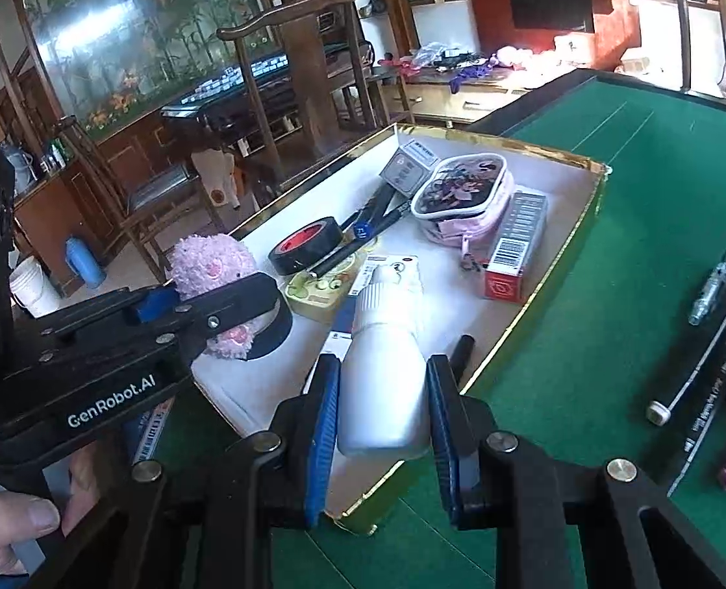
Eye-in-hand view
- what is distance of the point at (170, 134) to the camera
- 2336 mm.
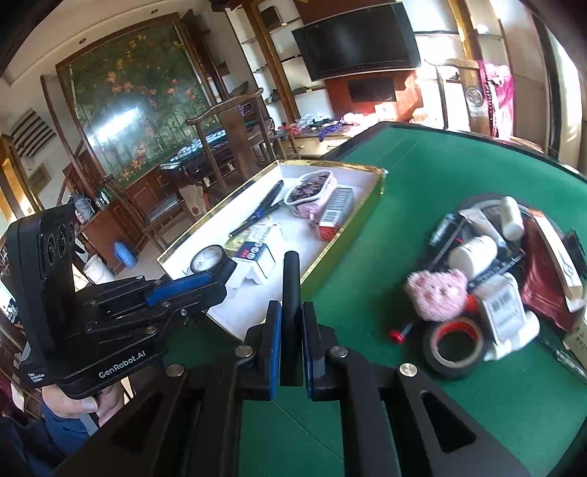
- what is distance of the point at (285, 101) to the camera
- 2420 mm.
